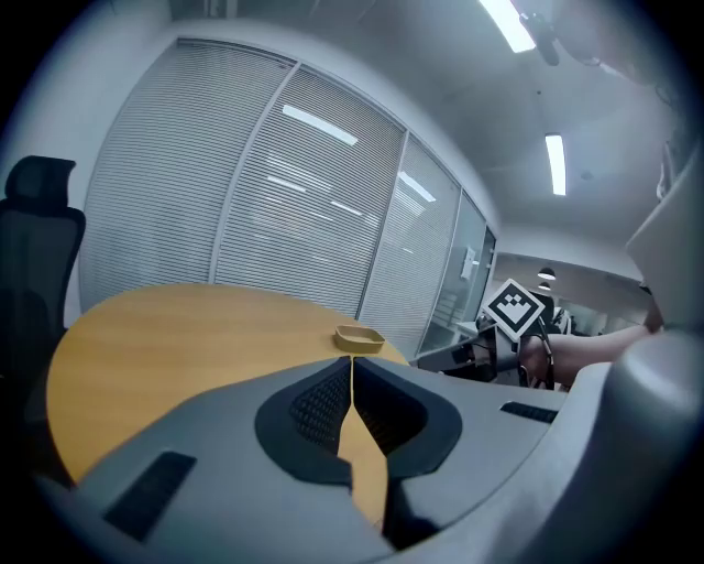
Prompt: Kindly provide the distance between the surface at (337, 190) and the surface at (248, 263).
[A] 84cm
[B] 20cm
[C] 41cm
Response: A

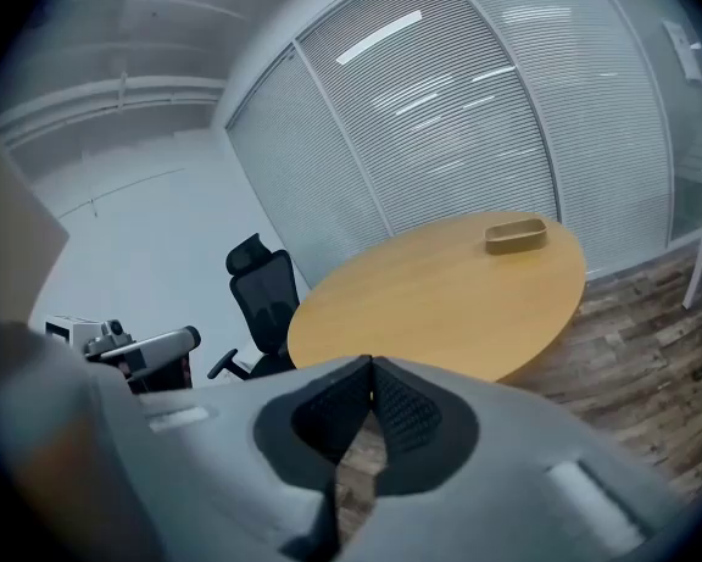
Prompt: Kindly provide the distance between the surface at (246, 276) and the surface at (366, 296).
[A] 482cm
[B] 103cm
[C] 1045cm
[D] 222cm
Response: B

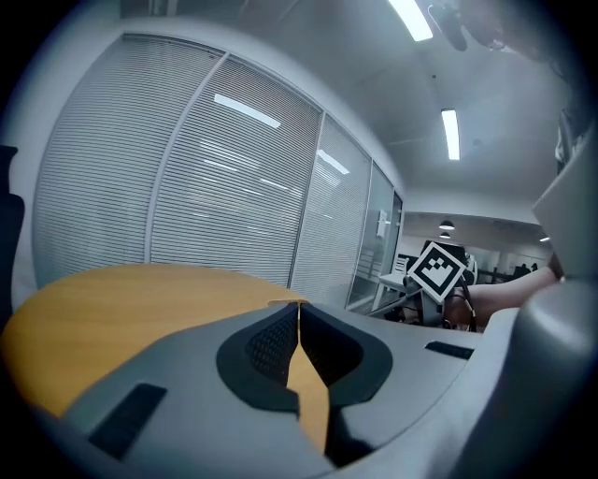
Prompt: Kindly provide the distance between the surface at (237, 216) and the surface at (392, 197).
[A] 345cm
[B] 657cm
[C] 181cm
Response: A

